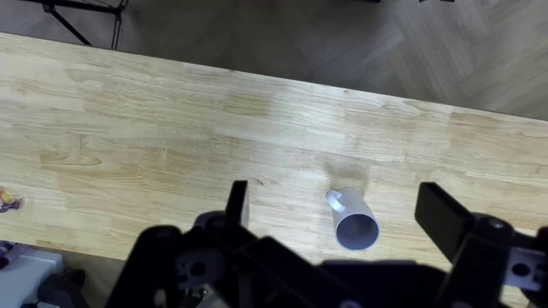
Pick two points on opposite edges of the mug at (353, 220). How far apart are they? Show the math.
True size ≈ 14.0 cm
Edges: (346, 187), (361, 250)
Apparent size = √((361 - 346)² + (250 - 187)²) = 65 px
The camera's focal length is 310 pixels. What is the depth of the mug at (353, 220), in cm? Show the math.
Distance = focal length × true size / apparent size = 310 × 14.0 / 65 = 66.8 cm
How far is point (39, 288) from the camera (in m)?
1.442
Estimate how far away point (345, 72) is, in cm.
128.8
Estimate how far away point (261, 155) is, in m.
0.688
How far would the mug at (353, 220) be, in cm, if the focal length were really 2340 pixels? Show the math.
Distance = focal length × true size / apparent size = 2340 × 14.0 / 65 = 504.0 cm
